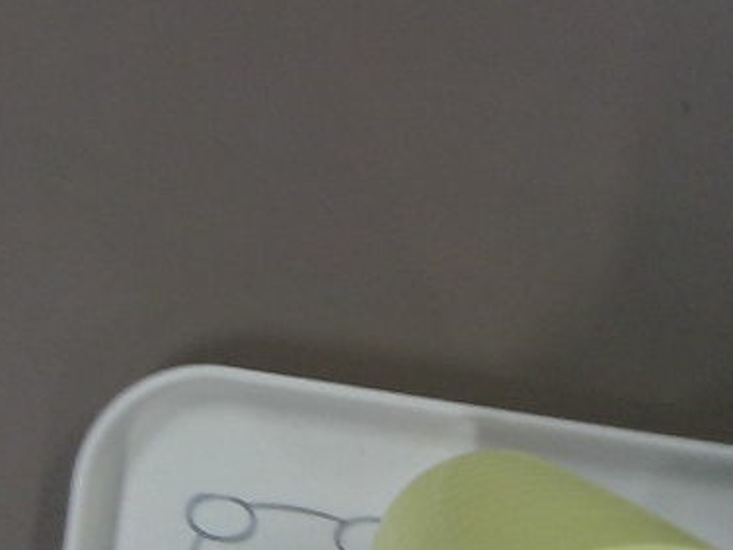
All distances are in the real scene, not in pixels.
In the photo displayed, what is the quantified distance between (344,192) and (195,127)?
0.144 feet

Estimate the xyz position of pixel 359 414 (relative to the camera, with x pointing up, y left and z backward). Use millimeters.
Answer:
(-38, 2, -248)

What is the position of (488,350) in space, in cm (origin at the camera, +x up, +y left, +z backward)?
(-2.1, -3.4, -25.4)

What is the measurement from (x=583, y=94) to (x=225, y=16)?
10.1 cm

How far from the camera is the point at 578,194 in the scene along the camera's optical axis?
0.255 m

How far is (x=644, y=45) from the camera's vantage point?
0.255 meters

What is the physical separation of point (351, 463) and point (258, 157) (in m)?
0.087

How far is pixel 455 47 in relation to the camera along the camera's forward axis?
0.816ft

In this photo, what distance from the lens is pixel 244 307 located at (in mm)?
246

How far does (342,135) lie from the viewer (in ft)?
0.809

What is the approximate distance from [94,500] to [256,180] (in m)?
0.094

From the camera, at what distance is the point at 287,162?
0.245m

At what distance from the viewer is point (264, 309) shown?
0.247 metres

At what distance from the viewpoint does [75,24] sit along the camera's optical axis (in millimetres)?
237

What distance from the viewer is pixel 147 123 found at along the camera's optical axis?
241 mm

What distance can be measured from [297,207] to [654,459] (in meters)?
0.121

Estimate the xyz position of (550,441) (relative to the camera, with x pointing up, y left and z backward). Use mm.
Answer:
(-46, -50, -254)
